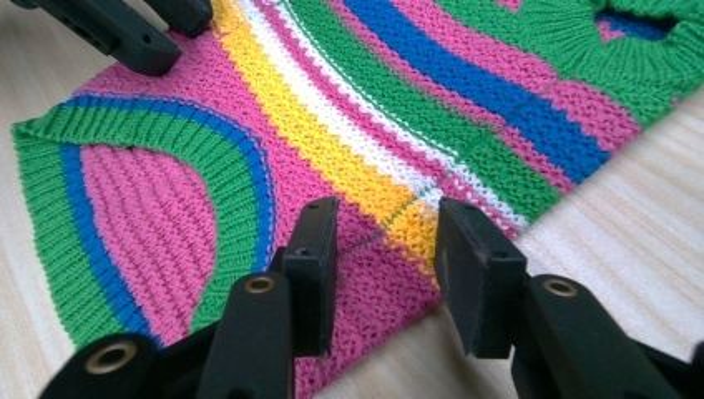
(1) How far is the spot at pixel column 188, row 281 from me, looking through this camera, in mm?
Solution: 101
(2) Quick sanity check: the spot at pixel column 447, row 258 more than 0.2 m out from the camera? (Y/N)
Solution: N
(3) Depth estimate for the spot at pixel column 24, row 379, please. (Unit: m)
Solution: 0.119
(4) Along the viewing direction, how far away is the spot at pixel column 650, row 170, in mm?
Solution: 111
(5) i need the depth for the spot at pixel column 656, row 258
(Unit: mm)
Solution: 102
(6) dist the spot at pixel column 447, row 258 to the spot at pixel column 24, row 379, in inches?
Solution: 5.6
